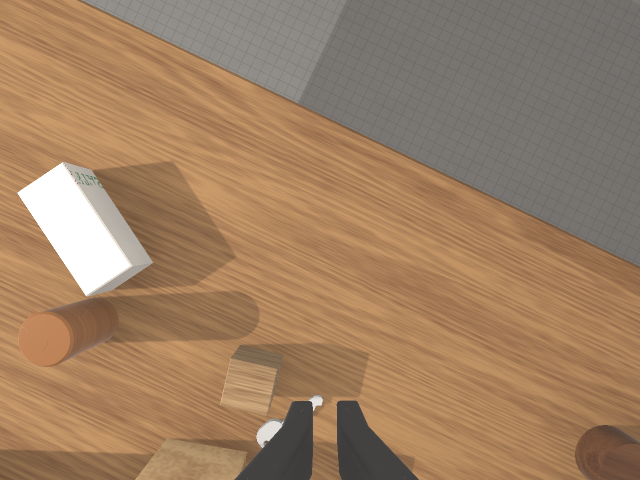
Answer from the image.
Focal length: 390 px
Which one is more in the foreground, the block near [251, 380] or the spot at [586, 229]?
the block near [251, 380]
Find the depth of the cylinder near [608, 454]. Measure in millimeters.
231 mm
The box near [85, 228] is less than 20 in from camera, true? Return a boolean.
true
